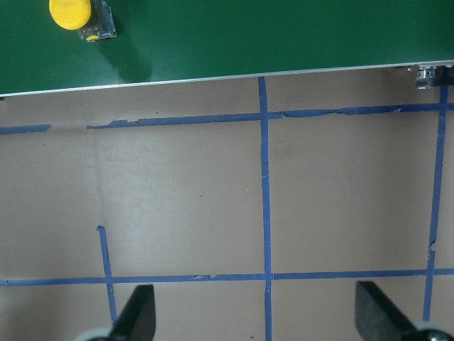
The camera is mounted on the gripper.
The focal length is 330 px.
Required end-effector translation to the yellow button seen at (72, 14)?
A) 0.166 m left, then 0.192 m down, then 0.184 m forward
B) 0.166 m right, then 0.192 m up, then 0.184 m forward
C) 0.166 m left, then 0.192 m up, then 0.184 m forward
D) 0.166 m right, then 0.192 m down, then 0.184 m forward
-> C) 0.166 m left, then 0.192 m up, then 0.184 m forward
